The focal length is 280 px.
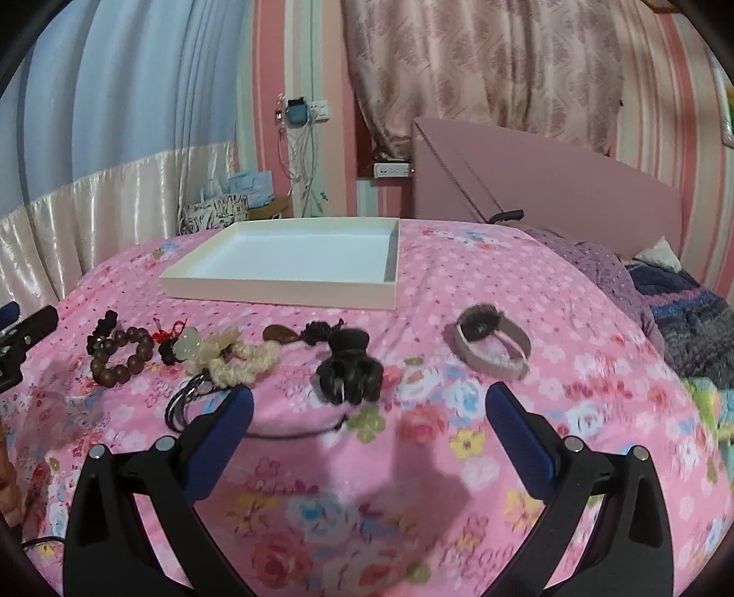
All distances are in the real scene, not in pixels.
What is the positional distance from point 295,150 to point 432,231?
87.6 centimetres

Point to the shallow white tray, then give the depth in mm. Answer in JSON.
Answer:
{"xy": [275, 289], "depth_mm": 299}

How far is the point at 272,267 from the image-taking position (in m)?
0.395

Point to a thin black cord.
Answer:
(192, 404)

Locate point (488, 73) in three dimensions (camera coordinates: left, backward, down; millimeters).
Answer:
(-504, -815, -954)

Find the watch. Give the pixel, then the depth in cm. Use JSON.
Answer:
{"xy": [493, 342], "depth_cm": 24.6}

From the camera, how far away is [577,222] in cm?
102.2

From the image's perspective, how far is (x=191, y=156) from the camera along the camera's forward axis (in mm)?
735

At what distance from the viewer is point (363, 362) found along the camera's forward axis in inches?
7.73

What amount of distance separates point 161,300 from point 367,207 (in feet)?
3.260

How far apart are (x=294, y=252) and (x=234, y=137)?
987 millimetres

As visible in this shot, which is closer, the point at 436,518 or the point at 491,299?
the point at 436,518

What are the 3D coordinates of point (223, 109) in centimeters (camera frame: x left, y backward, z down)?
(62.7, -89.3, -83.2)

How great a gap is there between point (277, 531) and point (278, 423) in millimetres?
79

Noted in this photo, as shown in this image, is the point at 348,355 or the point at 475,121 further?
the point at 475,121

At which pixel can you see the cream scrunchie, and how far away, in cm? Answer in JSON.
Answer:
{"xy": [239, 362], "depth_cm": 20.9}

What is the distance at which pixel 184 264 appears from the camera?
371mm

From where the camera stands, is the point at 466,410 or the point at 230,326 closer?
the point at 466,410

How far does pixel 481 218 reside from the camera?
1.048m

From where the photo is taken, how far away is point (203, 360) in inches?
7.66

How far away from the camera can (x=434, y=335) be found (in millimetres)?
258
